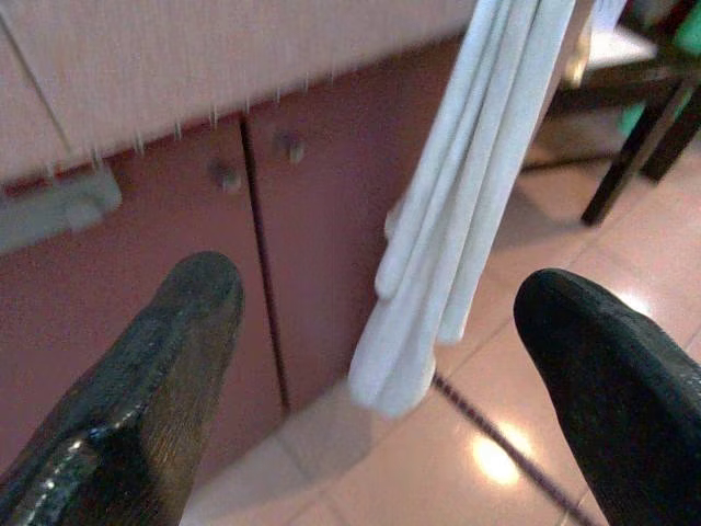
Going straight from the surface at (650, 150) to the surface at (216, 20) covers nine hundred ninety-two millimetres.
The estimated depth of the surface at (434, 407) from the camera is seven hundred eighty-four millimetres.
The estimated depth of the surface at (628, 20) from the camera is eight hundred ninety millimetres.
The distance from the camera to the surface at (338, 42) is two hundred sixty-five millimetres.
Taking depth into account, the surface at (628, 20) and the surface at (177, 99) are one thousand nineteen millimetres apart.
